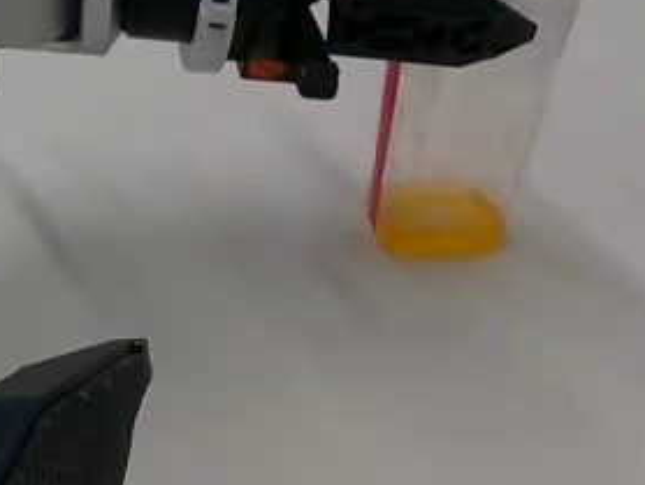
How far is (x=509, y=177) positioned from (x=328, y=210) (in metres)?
0.07

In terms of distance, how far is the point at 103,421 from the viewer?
0.292 ft

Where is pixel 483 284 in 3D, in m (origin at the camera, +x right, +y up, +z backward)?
(0.061, -0.016, -0.346)

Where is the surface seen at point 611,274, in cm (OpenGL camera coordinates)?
(11.4, -1.3, -35.6)

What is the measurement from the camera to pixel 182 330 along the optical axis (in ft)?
1.02

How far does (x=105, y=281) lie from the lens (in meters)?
0.33

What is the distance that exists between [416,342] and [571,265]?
84 mm

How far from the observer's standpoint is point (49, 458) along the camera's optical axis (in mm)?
76

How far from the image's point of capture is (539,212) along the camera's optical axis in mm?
389

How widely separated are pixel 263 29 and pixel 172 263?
0.10 meters

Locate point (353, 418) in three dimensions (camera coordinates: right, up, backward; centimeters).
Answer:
(1.0, -5.5, -28.4)

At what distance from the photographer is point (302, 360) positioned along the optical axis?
0.30 m

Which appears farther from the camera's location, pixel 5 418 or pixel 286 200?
pixel 286 200

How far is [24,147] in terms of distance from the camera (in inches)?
15.76

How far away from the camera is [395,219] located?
0.35 metres

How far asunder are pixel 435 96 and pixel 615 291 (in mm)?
105

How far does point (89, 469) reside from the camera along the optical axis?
0.09m

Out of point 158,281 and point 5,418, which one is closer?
point 5,418

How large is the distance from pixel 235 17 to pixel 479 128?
0.10 m

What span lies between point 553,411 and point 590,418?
0.01m
